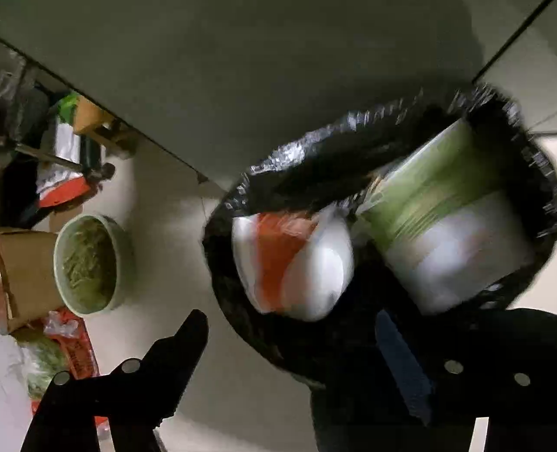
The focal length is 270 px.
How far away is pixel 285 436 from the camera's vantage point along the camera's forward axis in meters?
0.567

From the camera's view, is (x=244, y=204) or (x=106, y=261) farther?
(x=106, y=261)

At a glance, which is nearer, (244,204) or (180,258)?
(244,204)

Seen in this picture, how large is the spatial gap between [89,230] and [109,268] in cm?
12.6

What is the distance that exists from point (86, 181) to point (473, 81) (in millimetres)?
890

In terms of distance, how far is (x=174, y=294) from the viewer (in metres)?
0.652

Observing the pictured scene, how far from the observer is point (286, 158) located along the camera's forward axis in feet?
0.717

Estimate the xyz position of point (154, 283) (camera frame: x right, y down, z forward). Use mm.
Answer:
(-338, 151, 662)

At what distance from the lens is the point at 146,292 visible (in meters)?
0.663

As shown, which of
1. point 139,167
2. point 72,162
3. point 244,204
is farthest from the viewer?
point 139,167

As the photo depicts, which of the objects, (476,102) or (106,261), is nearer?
(476,102)

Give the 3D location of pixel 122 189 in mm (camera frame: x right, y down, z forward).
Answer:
(-468, -117, 704)

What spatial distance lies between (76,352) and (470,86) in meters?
1.134

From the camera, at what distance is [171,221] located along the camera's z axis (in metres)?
0.672

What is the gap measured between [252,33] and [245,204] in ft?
0.448

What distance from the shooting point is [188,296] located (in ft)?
2.120

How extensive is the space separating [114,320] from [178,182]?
0.461 metres

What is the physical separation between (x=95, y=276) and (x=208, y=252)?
646 mm

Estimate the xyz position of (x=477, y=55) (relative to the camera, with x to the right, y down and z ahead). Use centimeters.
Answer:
(20.3, -18.8, 17.7)

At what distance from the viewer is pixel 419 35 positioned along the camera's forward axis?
0.524ft

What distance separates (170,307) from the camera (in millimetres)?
650

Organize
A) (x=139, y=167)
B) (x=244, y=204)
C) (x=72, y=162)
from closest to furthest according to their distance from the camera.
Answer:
(x=244, y=204), (x=72, y=162), (x=139, y=167)

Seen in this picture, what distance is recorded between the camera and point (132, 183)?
0.701 metres
